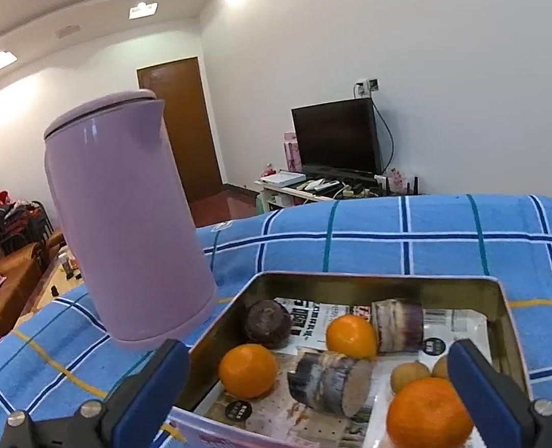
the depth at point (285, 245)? 0.339 metres
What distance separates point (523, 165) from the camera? 1.004 metres
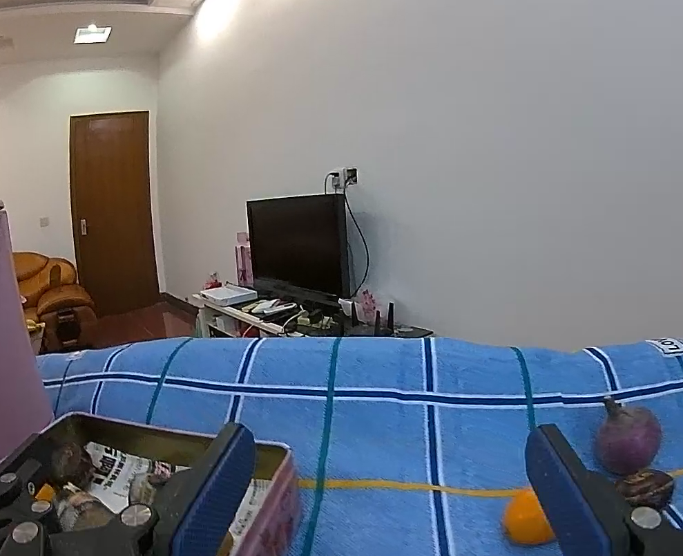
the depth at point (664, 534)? 0.054 metres
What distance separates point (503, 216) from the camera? 1.338 metres
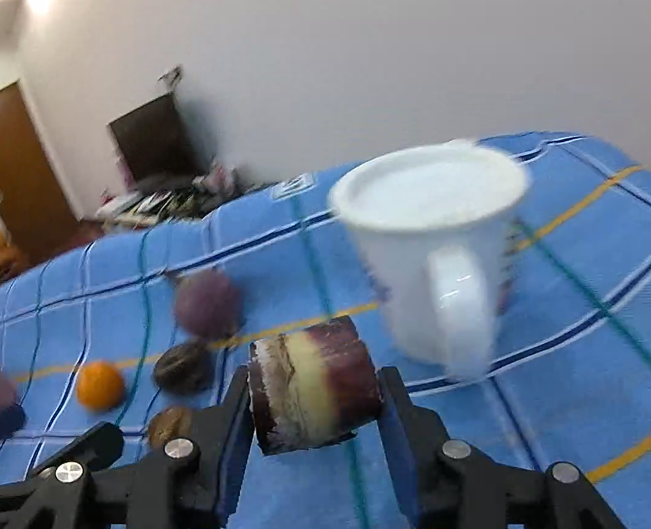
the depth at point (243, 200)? 0.326 metres
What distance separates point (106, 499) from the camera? 0.058 metres
